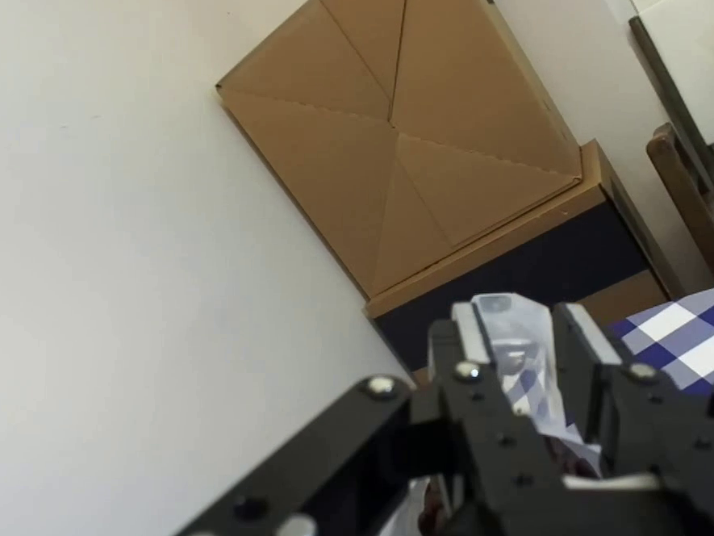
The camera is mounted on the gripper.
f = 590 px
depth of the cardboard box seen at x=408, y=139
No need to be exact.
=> 44 in.
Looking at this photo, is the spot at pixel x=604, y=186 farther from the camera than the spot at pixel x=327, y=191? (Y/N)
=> N.
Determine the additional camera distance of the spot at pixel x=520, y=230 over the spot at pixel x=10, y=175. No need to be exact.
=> 13 in.
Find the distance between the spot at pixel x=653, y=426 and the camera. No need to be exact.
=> 4 in.
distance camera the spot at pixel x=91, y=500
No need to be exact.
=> 26 in.
